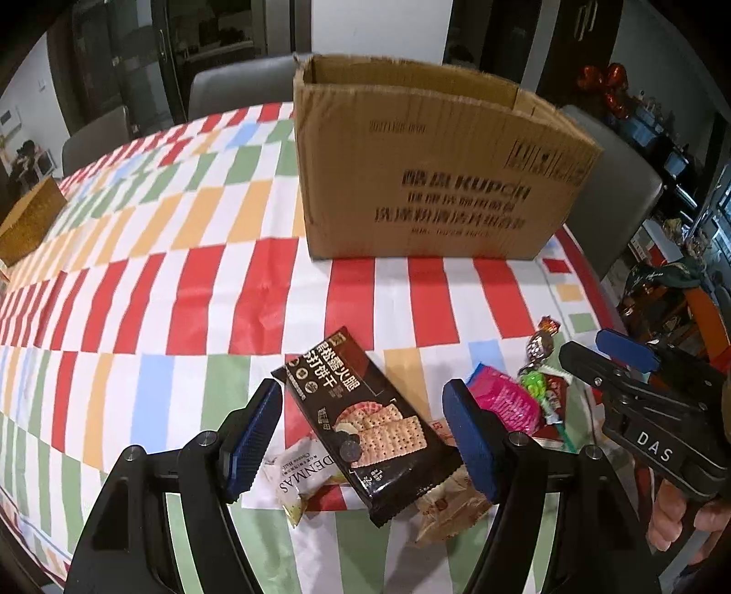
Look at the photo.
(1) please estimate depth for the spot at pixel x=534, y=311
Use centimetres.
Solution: ~22.6 cm
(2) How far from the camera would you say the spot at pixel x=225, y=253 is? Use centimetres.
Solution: ~24.1 cm
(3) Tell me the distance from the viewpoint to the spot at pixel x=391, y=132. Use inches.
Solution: ~5.4 in
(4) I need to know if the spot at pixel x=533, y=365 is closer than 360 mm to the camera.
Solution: yes
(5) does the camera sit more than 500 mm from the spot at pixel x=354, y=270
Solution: no
